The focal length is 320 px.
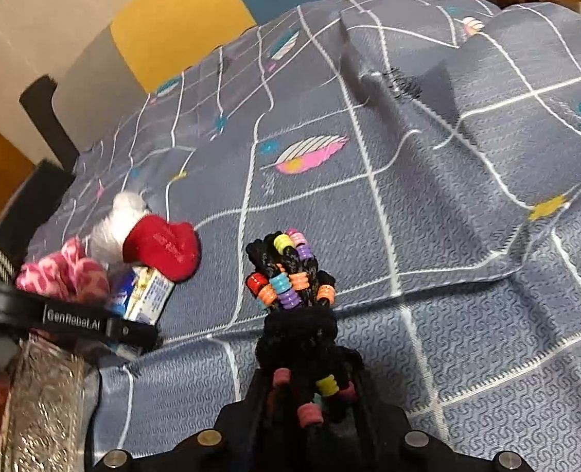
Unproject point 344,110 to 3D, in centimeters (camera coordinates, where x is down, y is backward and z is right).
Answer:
(-12.5, -29.3, 5.1)

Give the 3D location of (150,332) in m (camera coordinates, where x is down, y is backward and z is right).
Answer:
(0.068, -0.214, -0.107)

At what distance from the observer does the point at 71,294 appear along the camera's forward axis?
28.0cm

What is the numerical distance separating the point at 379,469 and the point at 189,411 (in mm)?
150

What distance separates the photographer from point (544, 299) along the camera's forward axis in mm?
111

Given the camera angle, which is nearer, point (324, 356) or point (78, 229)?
point (324, 356)

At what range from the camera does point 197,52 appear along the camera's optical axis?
748mm

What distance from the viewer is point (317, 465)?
2.76 inches

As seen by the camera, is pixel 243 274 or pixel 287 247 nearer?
pixel 287 247

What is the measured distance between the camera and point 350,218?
0.205 meters

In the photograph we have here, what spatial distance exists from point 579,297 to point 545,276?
0.073ft

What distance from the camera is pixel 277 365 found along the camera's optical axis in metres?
0.106

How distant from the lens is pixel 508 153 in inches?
6.70

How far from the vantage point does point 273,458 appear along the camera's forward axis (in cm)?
6.7

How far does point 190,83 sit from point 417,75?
543mm

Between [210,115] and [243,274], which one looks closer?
[243,274]

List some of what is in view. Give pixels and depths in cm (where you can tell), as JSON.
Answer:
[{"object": "plush", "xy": [66, 269], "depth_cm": 28.6}, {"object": "embossed silver tin", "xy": [35, 439]}, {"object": "sock", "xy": [164, 243], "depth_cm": 25.5}, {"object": "pack", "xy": [148, 295], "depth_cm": 23.1}]

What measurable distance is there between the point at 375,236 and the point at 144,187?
31.0 centimetres
